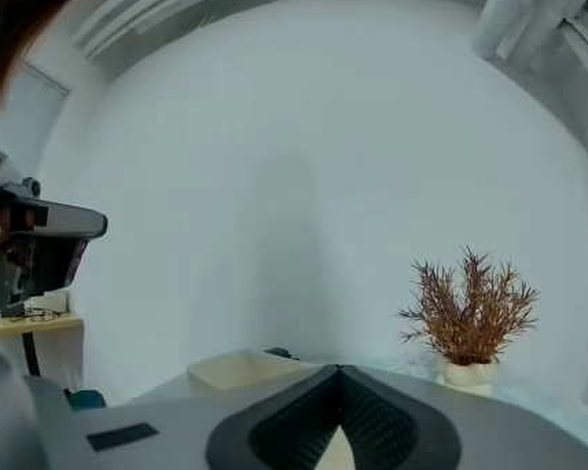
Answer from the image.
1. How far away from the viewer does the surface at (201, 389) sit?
Its depth is about 0.213 m.
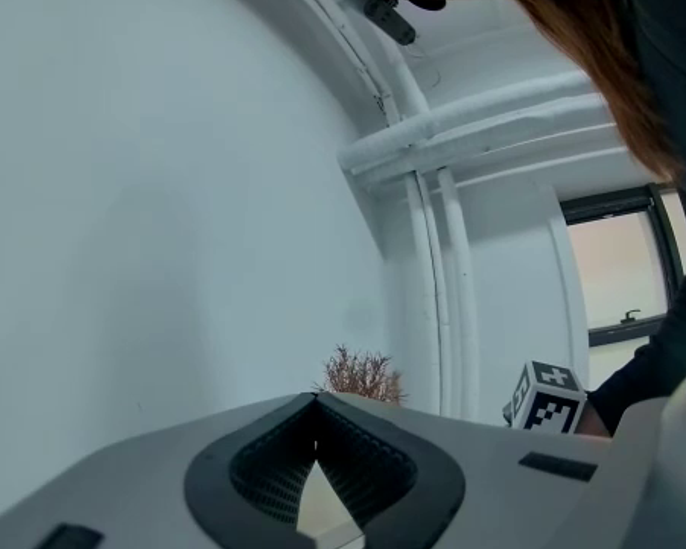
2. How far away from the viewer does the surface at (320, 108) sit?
Its depth is about 1.156 m.
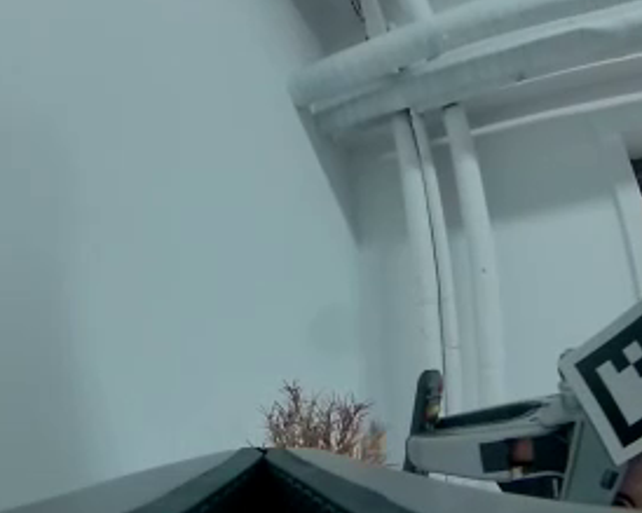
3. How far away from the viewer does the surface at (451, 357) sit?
Its depth is about 1.092 m.
